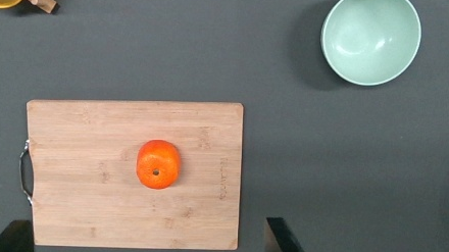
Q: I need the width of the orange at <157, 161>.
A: roughly 2.4 inches
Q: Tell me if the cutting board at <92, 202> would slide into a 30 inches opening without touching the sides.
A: yes
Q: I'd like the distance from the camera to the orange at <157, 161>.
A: roughly 21.9 inches
